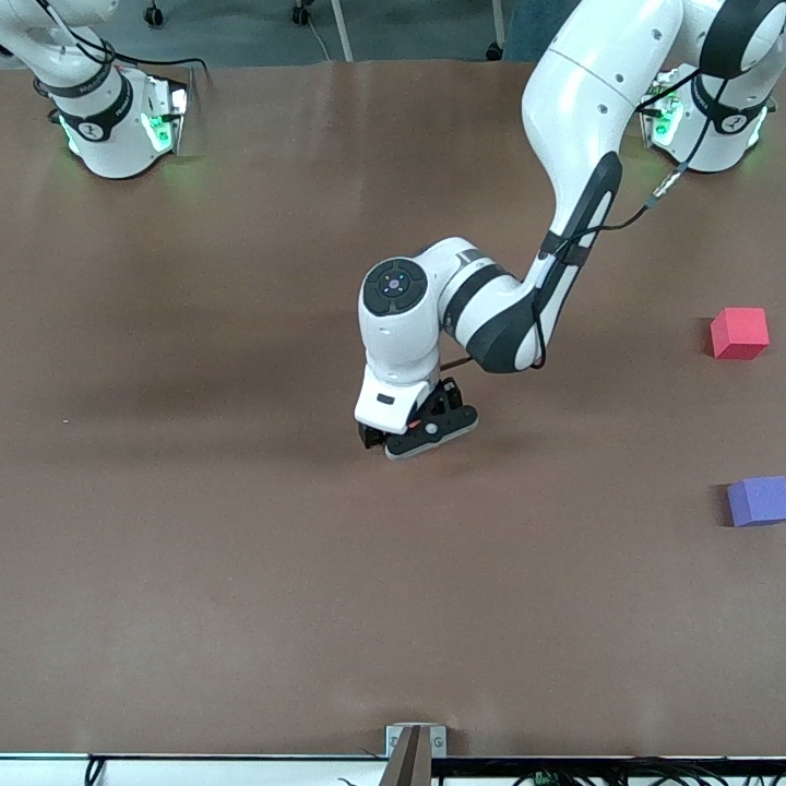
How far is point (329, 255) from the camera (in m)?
1.232
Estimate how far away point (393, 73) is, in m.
1.355
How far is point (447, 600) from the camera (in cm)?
102.5
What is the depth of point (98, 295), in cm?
121.5
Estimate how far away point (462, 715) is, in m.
0.963
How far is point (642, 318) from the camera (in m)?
1.179
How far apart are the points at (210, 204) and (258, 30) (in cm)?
151.3
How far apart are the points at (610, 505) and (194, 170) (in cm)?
92.0
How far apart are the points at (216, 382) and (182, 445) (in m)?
0.114
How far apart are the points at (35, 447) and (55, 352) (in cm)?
16.2
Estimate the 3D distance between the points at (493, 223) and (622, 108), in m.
0.542
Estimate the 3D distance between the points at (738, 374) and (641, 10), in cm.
65.2
